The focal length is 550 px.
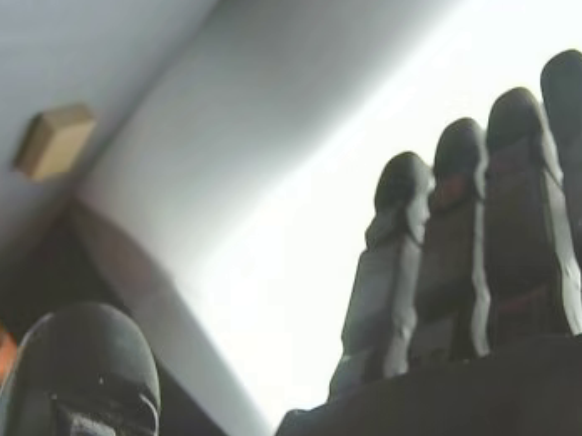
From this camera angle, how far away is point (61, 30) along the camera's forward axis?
0.305 meters

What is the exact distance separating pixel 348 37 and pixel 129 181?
22.3 centimetres

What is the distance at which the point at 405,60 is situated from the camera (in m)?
0.321

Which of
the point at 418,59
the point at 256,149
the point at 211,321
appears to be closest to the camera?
the point at 418,59

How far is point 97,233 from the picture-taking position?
0.525 m

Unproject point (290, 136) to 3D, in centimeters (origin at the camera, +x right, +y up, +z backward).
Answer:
(0.1, 5.4, -38.1)

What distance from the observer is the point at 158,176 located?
17.82 inches

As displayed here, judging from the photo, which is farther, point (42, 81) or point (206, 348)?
point (206, 348)

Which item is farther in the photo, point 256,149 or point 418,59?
point 256,149

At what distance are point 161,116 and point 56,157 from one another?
0.074 metres

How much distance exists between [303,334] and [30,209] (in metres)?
0.235

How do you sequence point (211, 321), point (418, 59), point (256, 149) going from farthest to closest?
point (211, 321)
point (256, 149)
point (418, 59)

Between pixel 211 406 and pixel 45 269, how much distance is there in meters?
0.216

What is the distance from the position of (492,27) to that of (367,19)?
71 mm

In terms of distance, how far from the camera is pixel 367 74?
336 millimetres

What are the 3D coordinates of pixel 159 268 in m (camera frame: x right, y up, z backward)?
(-0.110, -0.044, -0.502)

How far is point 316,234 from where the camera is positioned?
1.335 feet

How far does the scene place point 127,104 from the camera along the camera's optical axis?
0.418 meters

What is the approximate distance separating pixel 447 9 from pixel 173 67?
0.626 ft

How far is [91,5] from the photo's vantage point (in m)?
0.301

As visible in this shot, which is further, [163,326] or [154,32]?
[163,326]

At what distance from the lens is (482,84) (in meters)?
0.305

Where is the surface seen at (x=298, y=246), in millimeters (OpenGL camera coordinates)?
(6, -21, -421)
